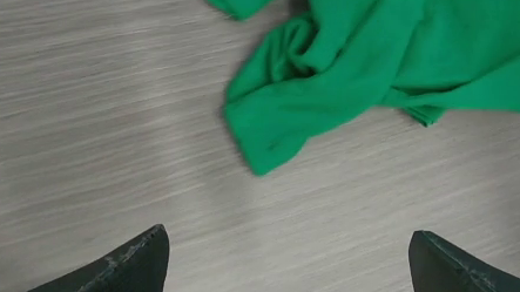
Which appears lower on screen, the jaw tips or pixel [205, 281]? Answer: pixel [205, 281]
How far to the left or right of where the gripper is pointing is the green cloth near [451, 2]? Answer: 12.4 centimeters to the right
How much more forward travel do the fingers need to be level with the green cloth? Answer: 26.1 centimeters
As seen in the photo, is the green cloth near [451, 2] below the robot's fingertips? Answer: no
